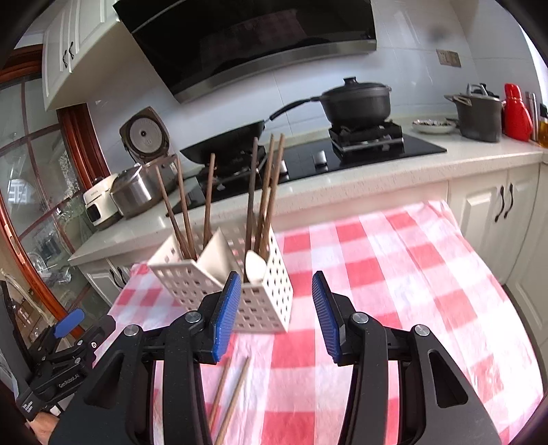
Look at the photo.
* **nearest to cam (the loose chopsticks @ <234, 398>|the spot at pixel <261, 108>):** the loose chopsticks @ <234, 398>
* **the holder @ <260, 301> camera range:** 224 mm
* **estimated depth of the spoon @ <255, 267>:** 203 mm
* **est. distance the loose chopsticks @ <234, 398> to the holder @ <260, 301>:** 132 mm
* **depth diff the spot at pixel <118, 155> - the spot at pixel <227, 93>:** 182 mm
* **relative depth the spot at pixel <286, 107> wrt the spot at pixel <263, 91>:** -124 mm
